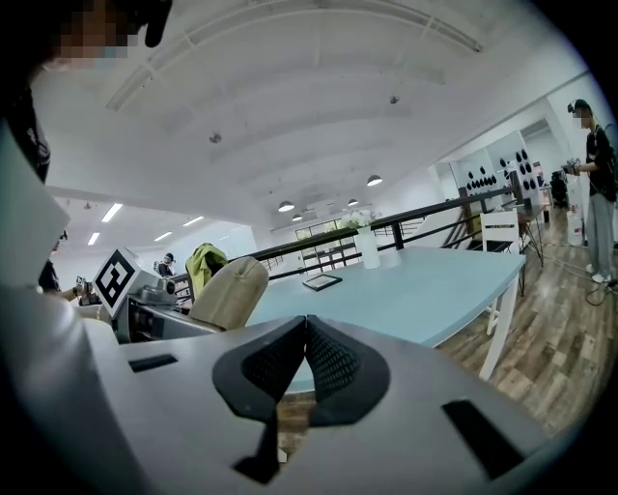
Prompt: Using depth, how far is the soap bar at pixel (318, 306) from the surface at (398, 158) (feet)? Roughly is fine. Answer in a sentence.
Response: I can't see the soap bar here.

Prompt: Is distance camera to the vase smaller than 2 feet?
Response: No

